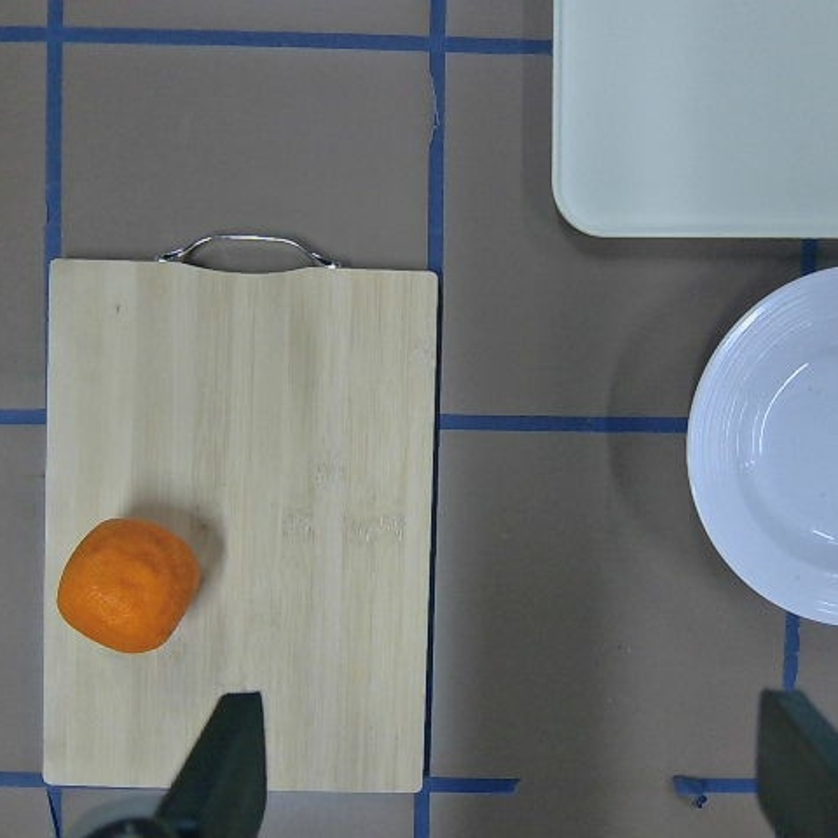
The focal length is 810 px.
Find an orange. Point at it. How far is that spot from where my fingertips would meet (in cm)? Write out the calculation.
Where the fingertips would meet: pixel (504, 712), depth ~ 16.0 cm
Orange: pixel (131, 575), depth ~ 44.7 cm
Ahead = object depth - fingertip depth = 44.7 - 16.0 = 28.7 cm
Right of the fingertips ~ -18.3 cm
Down from the fingertips ~ 2.7 cm
Distance = sqrt(ahead**2 + right**2 + down**2) = sqrt(28.7**2 + (-18.3)**2 + 2.7**2) = 34.1 cm
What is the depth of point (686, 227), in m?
0.52
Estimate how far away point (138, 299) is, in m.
0.51
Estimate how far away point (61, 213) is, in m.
0.51
